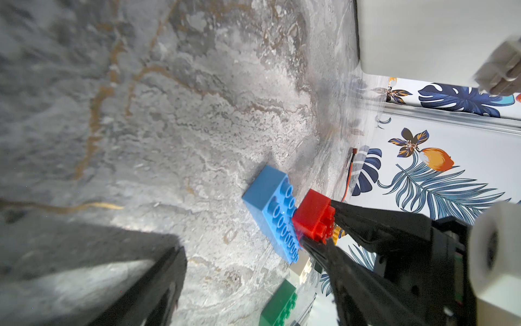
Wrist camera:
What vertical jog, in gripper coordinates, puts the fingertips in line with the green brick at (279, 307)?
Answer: Down by 7.7 inches
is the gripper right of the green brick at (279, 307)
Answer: No
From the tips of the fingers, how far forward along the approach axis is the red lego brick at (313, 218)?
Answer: 2.4 inches
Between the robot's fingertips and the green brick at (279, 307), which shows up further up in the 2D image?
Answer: The robot's fingertips
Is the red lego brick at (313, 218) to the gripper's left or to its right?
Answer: Right
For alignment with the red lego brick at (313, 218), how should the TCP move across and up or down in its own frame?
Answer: Right by 2.0 inches, down by 1.3 inches
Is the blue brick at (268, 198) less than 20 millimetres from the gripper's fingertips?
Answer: No
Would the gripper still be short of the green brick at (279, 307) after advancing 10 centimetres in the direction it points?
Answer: No
